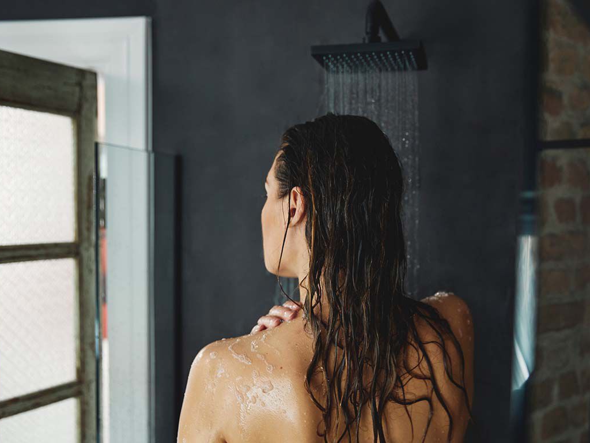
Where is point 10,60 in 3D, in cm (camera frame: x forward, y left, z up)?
(143, 72, 41)

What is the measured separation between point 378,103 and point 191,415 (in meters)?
0.92

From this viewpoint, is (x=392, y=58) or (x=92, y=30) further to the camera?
(x=92, y=30)

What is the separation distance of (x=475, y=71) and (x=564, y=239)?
2.18 ft

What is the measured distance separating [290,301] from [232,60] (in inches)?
34.8

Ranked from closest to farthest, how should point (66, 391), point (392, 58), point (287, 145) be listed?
point (287, 145)
point (392, 58)
point (66, 391)

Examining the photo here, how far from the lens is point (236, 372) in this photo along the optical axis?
92cm

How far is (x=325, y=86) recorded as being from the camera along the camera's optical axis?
5.10 feet

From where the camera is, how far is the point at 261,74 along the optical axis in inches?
63.6

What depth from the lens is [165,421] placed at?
170 cm

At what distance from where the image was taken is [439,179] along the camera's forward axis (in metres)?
1.47

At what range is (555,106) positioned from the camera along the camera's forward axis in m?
0.94

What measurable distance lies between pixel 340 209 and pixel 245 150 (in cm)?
80

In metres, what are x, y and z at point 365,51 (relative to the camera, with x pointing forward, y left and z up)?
(1.22, -0.16, 0.39)

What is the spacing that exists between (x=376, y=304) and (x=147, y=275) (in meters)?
0.88

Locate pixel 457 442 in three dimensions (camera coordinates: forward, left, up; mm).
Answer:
(989, -302, -410)

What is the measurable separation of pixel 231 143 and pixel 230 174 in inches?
3.7

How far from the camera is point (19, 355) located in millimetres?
1490

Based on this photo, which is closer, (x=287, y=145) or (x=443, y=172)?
(x=287, y=145)

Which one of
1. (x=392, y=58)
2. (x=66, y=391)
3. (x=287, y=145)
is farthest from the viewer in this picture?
(x=66, y=391)

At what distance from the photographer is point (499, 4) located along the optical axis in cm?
142

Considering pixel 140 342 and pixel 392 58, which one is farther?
pixel 140 342

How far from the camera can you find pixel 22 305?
1496 millimetres
